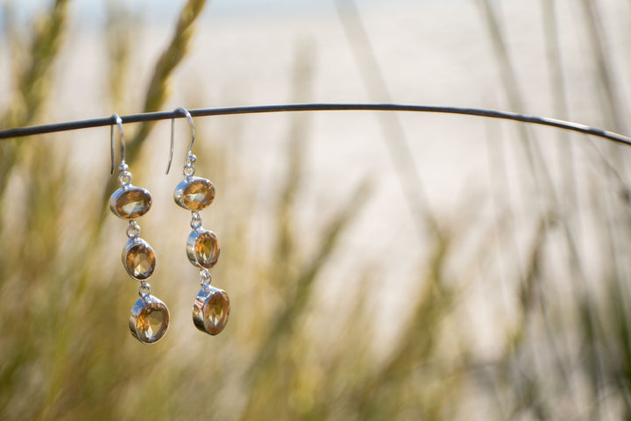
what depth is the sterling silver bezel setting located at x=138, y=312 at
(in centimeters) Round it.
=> The depth is 22 cm.
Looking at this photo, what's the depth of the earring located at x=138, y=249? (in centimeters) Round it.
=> Around 22 cm.
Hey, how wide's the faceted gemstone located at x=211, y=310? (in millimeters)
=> I'd estimate 9 mm.
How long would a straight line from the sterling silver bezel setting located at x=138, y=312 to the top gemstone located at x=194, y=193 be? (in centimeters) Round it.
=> The distance is about 3 cm.
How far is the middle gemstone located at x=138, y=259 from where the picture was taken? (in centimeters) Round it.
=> It's 22 cm away.
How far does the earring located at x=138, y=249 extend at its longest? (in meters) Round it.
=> I make the earring located at x=138, y=249 about 0.05 m.
